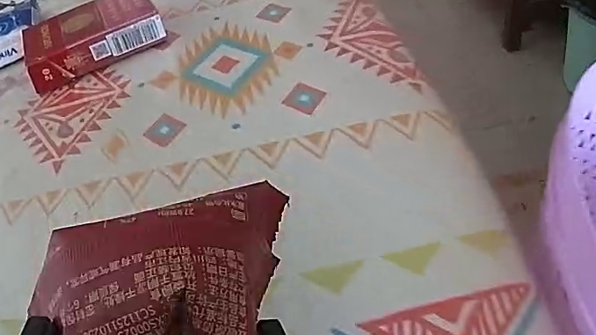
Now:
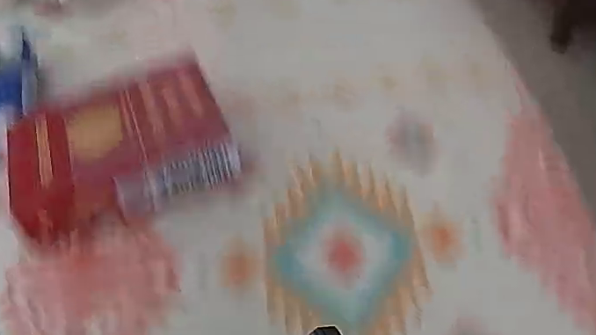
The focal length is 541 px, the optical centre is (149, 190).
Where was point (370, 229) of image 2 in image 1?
[242, 53]
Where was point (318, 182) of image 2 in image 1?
[213, 38]
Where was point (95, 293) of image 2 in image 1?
[76, 108]
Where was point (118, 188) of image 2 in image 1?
[90, 47]
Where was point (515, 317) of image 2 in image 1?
[335, 78]
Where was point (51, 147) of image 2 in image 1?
[50, 34]
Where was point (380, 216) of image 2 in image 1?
[249, 47]
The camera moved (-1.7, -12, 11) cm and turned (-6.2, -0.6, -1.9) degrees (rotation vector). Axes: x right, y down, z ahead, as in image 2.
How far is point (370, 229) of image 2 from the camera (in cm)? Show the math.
Same point in image 1: (242, 53)
Lens distortion: too large to triangulate
Estimated depth ≈ 17.4 cm
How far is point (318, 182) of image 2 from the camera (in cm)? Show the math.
Same point in image 1: (213, 38)
Lens distortion: too large to triangulate
Estimated depth ≈ 19.2 cm
